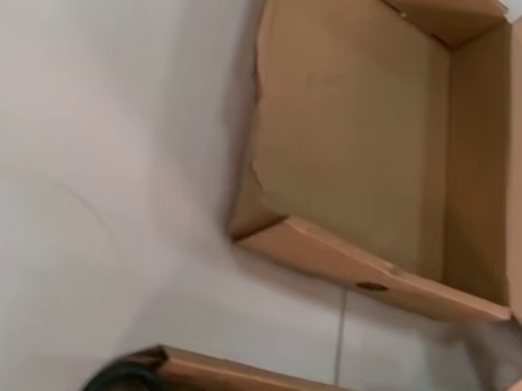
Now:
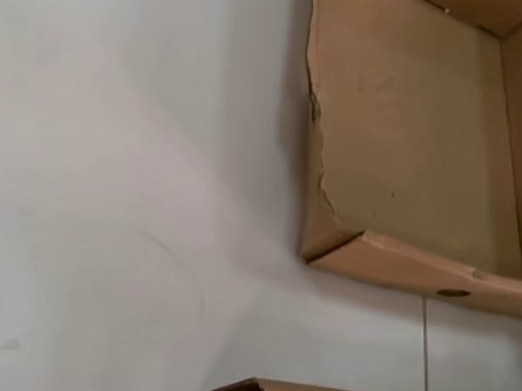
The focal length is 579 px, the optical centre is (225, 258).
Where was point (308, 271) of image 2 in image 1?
[233, 249]
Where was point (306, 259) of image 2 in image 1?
[233, 237]
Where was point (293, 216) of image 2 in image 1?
[226, 195]
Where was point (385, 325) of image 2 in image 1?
[304, 311]
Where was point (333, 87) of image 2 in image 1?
[281, 73]
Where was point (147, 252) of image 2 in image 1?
[74, 211]
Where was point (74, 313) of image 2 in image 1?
out of view
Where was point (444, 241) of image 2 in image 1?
[371, 237]
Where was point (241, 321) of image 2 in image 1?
[161, 290]
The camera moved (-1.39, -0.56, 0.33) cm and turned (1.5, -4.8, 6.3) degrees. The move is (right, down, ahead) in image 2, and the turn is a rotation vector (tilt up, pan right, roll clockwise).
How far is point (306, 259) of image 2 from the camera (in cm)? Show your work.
Match in image 1: (233, 237)
Lens distortion: small
Corrected for the turn = (233, 237) rotated by (-1.5, 4.8, -6.3) degrees = (280, 249)
Parallax in x = 280 − 306 = -26 px
Pixels from centre = 280 − 225 = 55 px
Depth = (focal length × move right − pixels from centre × move ahead) / parallax = (579 × (-1.39) − 55 × 0.33) / (-26) = (-804.81 − 18.15) / (-26) = -822.96 / (-26) = 31.7 cm
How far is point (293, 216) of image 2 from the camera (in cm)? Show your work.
Match in image 1: (226, 195)
Lens distortion: small
Corrected for the turn = (226, 195) rotated by (-1.5, 4.8, -6.3) degrees = (268, 208)
Parallax in x = 268 − 293 = -25 px
Pixels from centre = 268 − 225 = 43 px
Depth = (focal length × move right − pixels from centre × move ahead) / parallax = (579 × (-1.39) − 43 × 0.33) / (-25) = (-804.81 − 14.19) / (-25) = -819 / (-25) = 32.8 cm
